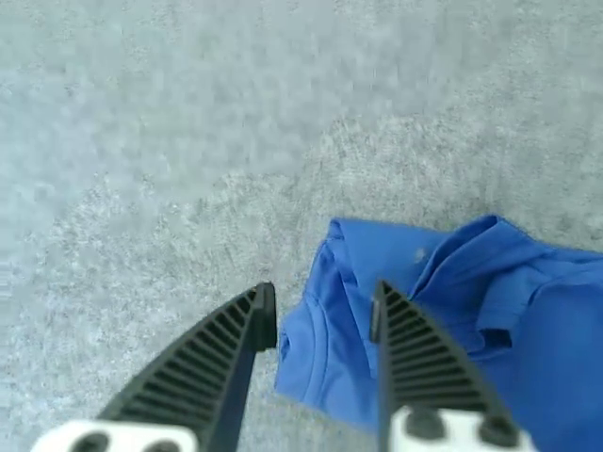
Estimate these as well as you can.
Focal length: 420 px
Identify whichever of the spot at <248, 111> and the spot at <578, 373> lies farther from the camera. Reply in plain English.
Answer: Of the spot at <248, 111> and the spot at <578, 373>, the more remote from the camera is the spot at <248, 111>.
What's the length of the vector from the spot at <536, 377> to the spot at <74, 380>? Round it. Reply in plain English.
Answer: Straight-line distance, the spot at <536, 377> to the spot at <74, 380>: 29 cm.
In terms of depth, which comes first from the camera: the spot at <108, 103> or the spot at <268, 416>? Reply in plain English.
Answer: Between the spot at <108, 103> and the spot at <268, 416>, the lens is nearest to the spot at <268, 416>.
